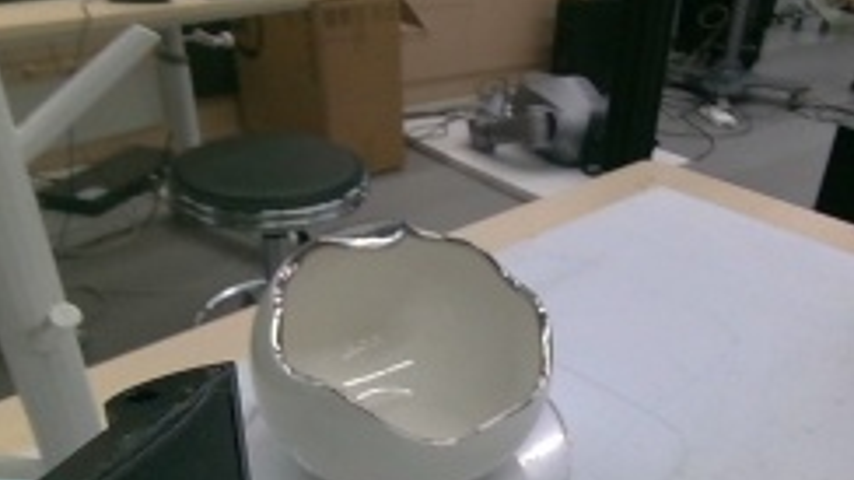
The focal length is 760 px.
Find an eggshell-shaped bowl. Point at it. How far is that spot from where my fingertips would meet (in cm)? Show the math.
Where the fingertips would meet: pixel (604, 396), depth ≈ 11.2 cm
Eggshell-shaped bowl: pixel (397, 331), depth ≈ 38.1 cm
Forward = object depth − fingertip depth = 38.1 − 11.2 = 26.9 cm
Right of the fingertips ≈ -7.8 cm
Down from the fingertips ≈ -1.7 cm
Distance = √(forward² + right² + down²) = √(26.9² + (-7.8)² + (-1.7)²) = 28.1 cm
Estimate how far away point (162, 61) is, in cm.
180.7
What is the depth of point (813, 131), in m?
3.371
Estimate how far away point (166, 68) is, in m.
1.818
